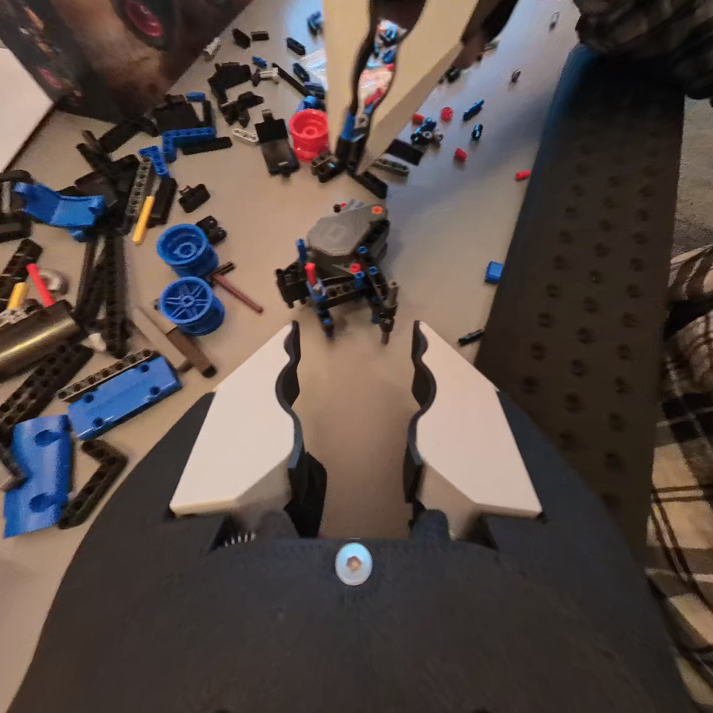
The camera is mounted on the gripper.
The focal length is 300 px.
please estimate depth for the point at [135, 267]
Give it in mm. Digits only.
204

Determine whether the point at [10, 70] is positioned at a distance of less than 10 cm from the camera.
No.

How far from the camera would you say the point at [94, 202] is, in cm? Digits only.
19.5

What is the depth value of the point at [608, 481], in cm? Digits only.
15.0

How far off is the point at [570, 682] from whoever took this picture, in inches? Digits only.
1.5

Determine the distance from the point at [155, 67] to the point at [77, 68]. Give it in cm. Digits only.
5.7

